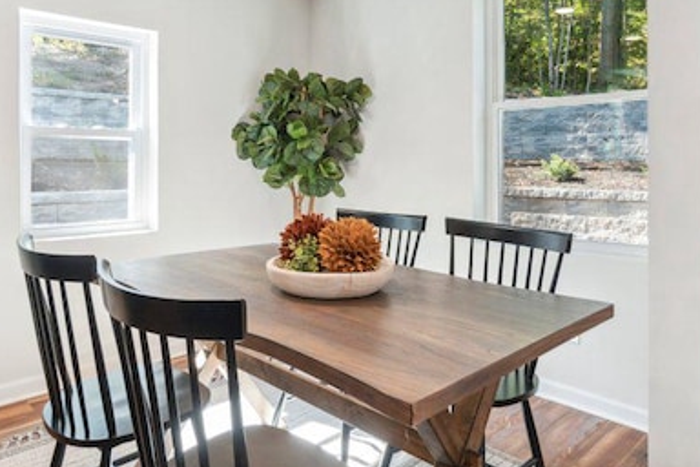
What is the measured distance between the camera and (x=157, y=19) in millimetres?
3380

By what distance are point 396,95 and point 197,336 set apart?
277cm

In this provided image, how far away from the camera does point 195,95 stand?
359 centimetres

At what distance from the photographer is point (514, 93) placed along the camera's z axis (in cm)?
311

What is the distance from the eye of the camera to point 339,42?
3.93m

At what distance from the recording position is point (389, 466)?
2.16 metres

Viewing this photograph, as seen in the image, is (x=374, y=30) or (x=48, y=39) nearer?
(x=48, y=39)

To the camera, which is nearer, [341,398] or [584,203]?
[341,398]

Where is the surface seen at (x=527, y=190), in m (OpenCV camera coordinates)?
(0.96, -0.23, 3.10)

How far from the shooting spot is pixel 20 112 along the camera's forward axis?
2.99 m

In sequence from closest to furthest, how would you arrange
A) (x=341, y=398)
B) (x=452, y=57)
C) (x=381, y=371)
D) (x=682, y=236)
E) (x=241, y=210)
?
(x=381, y=371) → (x=341, y=398) → (x=682, y=236) → (x=452, y=57) → (x=241, y=210)

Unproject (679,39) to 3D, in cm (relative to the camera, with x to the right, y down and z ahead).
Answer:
(117, -69, 199)

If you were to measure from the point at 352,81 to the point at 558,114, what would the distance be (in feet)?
4.46

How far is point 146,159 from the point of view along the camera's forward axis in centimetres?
348

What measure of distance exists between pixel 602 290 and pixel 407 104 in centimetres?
156

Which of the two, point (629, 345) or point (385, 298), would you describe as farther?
point (629, 345)

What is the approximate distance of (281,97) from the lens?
3524 millimetres

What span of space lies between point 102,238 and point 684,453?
115 inches

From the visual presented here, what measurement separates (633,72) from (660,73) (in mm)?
643

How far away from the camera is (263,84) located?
370 cm

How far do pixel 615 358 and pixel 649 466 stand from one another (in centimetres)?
61

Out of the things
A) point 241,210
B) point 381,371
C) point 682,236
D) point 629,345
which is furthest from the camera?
point 241,210

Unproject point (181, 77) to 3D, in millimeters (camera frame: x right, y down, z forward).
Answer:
(-1014, -948, 3514)
